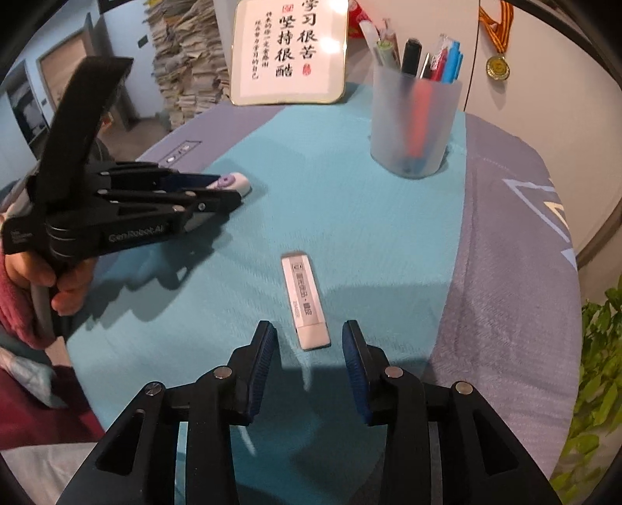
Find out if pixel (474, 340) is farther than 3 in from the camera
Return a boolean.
true
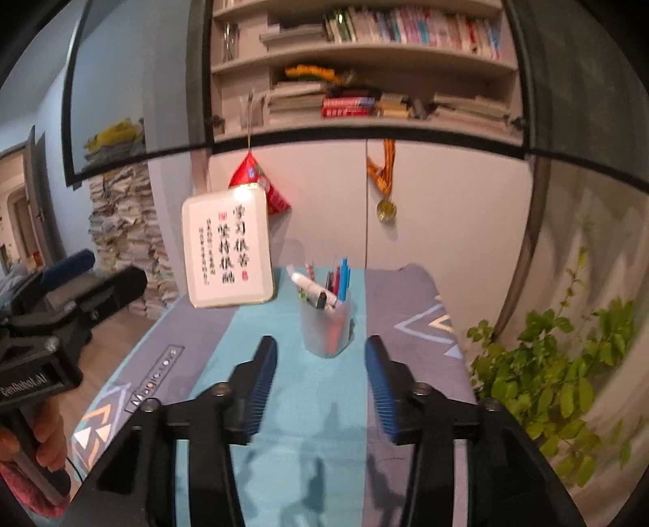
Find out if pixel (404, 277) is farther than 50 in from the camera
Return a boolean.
false
